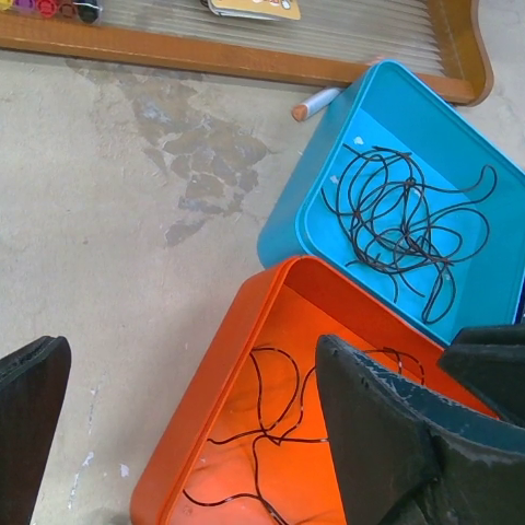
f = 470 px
> In image terms, is the teal tray at (284, 220) left of the end effector?
no
> tool tip to the orange tray at (231, 361), distance please
Report lengths in centimeters.
11.6 centimetres
> Along the approach vector, what's the offset from the TCP to the teal tray at (284, 220) (centimeters)?
15.1 centimetres
